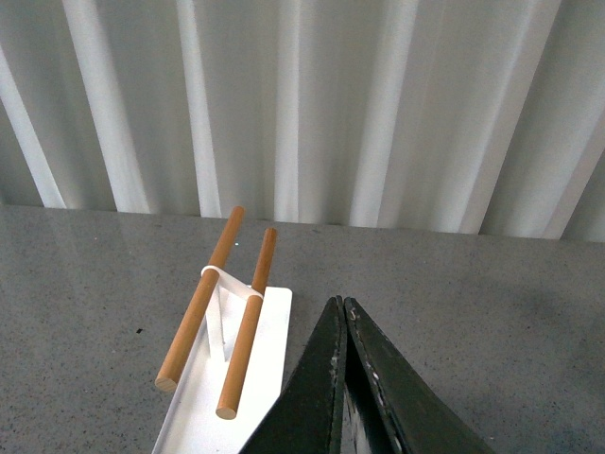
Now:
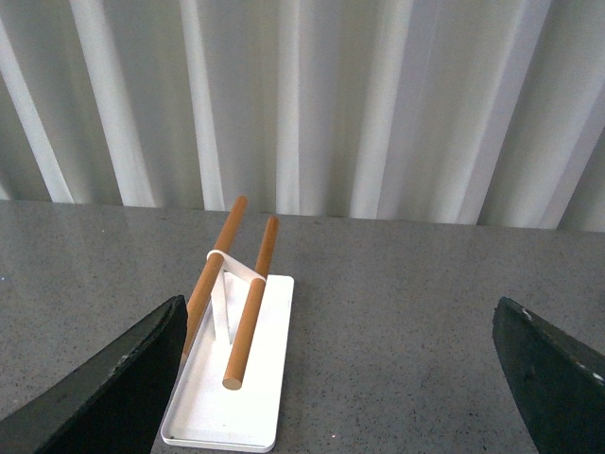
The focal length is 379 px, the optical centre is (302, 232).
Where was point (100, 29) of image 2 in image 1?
[93, 31]
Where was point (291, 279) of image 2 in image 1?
[289, 291]
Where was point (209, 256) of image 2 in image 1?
[203, 272]
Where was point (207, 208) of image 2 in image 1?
[203, 215]
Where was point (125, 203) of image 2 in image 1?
[119, 209]
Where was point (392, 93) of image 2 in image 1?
[395, 99]
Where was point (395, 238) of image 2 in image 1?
[396, 248]
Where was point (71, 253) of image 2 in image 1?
[62, 261]
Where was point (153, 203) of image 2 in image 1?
[148, 209]
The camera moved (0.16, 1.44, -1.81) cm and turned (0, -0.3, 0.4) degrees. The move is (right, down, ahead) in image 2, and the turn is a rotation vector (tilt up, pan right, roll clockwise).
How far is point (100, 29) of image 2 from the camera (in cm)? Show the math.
Match in image 1: (93, 31)
Lens distortion: small
Without the rotation = (93, 31) rotated by (0, 0.3, -0.4) degrees = (94, 33)
Parallax in x = 94 - 100 = -6 px, too small to triangulate
Depth: about 54.8 cm
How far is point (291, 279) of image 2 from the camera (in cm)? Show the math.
Match in image 1: (289, 291)
Lens distortion: small
Without the rotation = (289, 291) rotated by (0, 0.3, -0.4) degrees = (291, 291)
Parallax in y = 291 - 279 = 12 px
Pixels from centre = 291 - 232 = 59 px
Depth = (focal length * move down - pixels from centre * move ahead) / parallax = (379 * 1.44 - 59 * (-1.81)) / 12 = (545.76 - (-106.79)) / 12 = 652.55 / 12 = 54.4 cm
